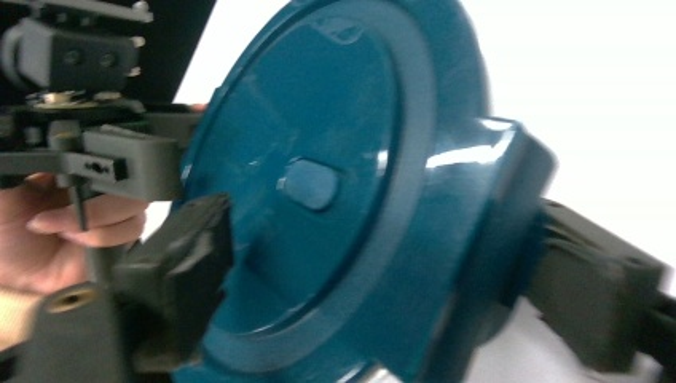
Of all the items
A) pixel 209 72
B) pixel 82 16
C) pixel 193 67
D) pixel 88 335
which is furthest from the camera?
pixel 193 67

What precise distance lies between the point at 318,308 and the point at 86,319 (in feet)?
0.148

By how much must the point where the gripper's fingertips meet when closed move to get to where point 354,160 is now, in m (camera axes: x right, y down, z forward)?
(-0.005, -0.013, -0.035)

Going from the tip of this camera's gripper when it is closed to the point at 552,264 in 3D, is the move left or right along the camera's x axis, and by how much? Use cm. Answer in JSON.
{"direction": "right", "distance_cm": 3.6}

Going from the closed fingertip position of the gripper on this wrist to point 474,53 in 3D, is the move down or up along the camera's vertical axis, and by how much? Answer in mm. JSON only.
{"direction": "up", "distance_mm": 32}

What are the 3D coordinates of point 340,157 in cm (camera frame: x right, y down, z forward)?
(0.1, -0.8, 7.8)

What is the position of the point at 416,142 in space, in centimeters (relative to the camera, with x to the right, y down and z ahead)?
(1.6, -1.0, 7.2)

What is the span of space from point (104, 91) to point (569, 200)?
23.5cm

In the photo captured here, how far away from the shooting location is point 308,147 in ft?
0.290

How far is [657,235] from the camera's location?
0.097 metres

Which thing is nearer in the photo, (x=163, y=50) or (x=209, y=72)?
(x=209, y=72)

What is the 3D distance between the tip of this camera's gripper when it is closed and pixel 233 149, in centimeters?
6.4

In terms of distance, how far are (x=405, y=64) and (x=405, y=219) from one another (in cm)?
3.4

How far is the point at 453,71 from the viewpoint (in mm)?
66

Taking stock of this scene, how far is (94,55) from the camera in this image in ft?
0.604

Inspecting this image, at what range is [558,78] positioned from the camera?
12.8 cm

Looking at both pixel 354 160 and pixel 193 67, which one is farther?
pixel 193 67

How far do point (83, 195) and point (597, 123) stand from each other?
8.48 inches

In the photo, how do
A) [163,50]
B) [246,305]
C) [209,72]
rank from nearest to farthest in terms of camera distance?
[246,305], [209,72], [163,50]

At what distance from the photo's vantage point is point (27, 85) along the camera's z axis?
0.571ft

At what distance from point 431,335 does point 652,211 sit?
82 mm

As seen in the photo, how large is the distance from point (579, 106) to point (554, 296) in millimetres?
81

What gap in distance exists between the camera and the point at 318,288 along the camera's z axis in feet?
0.263

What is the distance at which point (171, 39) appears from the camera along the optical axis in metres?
0.519

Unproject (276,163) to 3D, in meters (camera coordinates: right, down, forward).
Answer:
(-0.017, -0.008, 0.097)

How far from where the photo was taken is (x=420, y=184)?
0.069m
